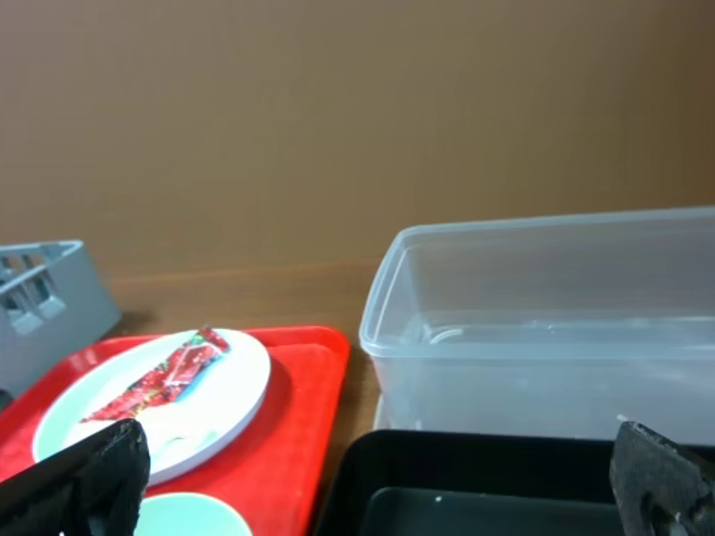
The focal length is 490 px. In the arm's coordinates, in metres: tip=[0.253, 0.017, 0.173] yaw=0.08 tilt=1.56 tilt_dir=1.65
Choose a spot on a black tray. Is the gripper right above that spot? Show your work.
Black tray: at (425, 483)
Spot straight below the gripper: below the image
Gap right in the image ≈ 0.003 m
Gap up in the image ≈ 0.141 m
Image right, in the arm's axes = (cos(yaw), sin(yaw)) = (cos(0.08), sin(0.08)) = (0.997, 0.080)
Image up, in the arm's axes = (-sin(yaw), cos(yaw)) = (-0.080, 0.997)
Move = gap right × image right + gap up × image up = 0.003 × (0.997, 0.080) + 0.141 × (-0.080, 0.997) = (-0.008, 0.141) m
New position = tip + move = (0.253, 0.017) + (-0.008, 0.141) = (0.245, 0.158) m
Length of the move = √((-0.008)² + 0.141²) = 0.141 m
Lined up (within 0.02 m)? 0.141 ≥ 0.02, so no
